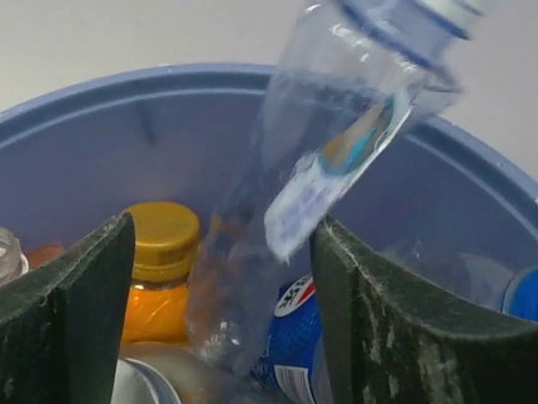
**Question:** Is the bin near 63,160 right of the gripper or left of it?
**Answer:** Left.

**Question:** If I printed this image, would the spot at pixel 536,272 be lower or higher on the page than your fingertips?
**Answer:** Lower.

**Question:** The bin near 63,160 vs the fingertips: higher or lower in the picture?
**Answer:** Higher.

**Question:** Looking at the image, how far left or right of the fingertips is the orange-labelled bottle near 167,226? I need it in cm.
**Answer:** 2.6 centimetres left.

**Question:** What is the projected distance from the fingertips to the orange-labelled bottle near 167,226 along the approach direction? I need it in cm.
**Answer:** 3.7 centimetres.

